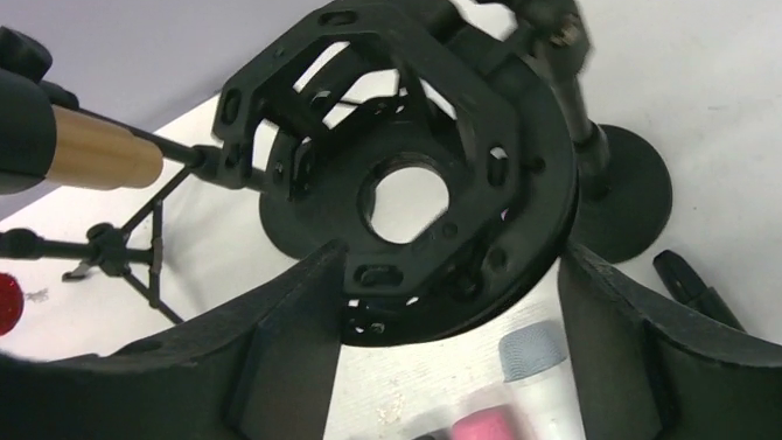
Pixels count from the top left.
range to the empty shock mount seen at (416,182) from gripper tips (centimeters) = 29
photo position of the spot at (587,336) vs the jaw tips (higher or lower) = lower
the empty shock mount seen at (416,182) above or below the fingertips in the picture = above
